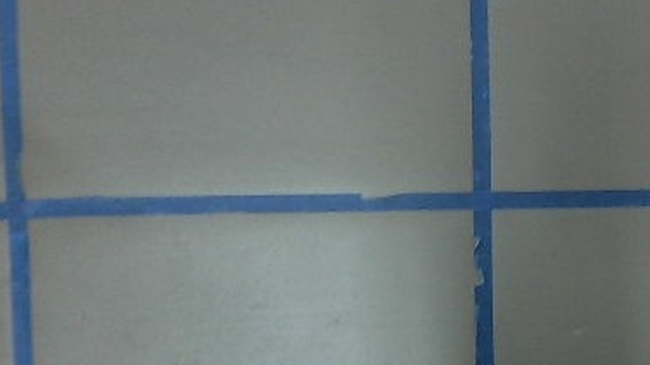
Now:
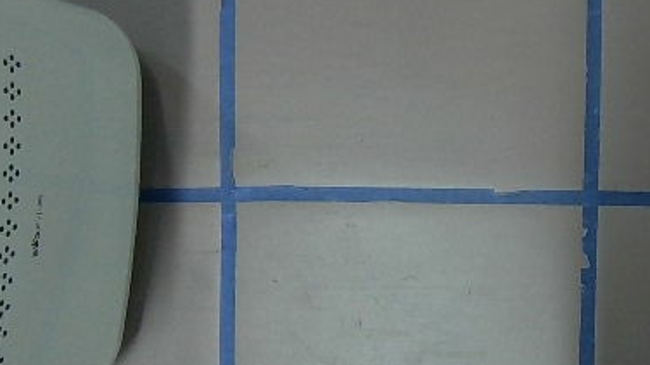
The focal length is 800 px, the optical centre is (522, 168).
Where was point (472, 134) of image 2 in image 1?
[333, 125]
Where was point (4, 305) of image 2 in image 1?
out of view
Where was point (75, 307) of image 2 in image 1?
out of view
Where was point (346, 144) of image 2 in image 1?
[172, 141]
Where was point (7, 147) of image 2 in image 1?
out of view
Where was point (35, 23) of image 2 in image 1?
out of view
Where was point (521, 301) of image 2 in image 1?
[400, 330]
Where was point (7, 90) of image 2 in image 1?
out of view
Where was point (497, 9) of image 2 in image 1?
out of view
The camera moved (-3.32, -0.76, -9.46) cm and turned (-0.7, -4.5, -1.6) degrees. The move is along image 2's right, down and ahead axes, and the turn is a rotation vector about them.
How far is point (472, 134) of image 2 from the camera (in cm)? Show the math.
Same point in image 1: (333, 125)
Lens distortion: small
Corrected for the turn = (333, 125) rotated by (0.7, 4.5, 1.6) degrees = (400, 112)
Parallax in x = 400 − 472 = -72 px
Pixels from centre = 400 − 522 = -122 px
Depth = (focal length × move right − pixels from centre × move ahead) / parallax = (800 × (-3.32) − (-122) × (-9.46)) / (-72) = (-2656 − 1154.12) / (-72) = -3810.12 / (-72) = 52.9 cm
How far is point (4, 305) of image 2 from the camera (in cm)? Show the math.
Same point in image 1: out of view, so can't triangulate
Estimated depth ≈ 41.7 cm
